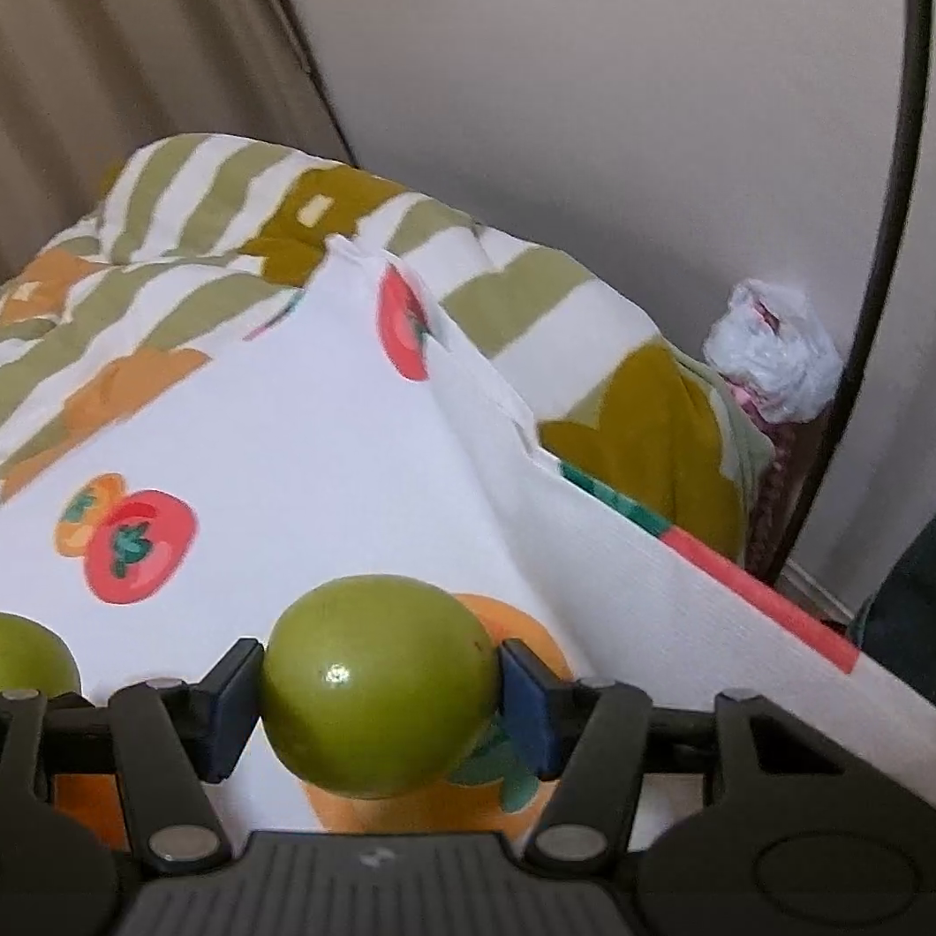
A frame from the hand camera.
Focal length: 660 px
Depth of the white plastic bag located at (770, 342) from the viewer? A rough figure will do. ~56 cm.
